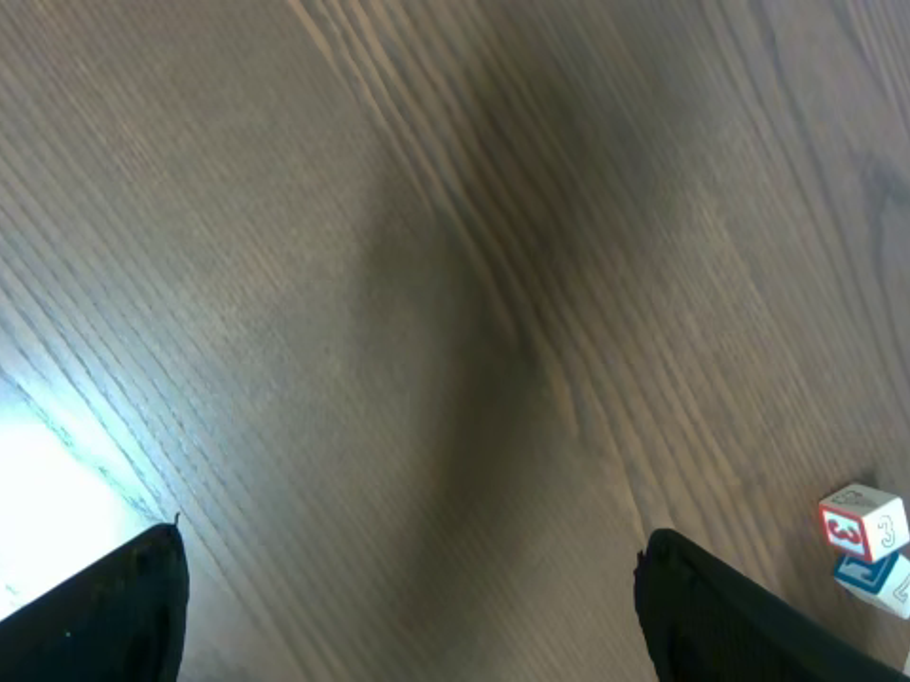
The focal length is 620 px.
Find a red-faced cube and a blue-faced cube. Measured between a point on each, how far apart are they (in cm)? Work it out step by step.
Red-faced cube: pixel (861, 512), depth: about 35.2 cm
Blue-faced cube: pixel (888, 584), depth: about 35.4 cm
Offset across the image: about 4.6 cm
Depth offset = 35.4 - 35.2 = 0.2 cm
Distance = sqrt(offset across the image^2 + depth offset^2) = sqrt(4.6^2 + 0.2^2) = 4.6 cm
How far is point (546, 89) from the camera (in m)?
0.315
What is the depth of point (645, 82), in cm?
33.1
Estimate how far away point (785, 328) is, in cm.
36.4
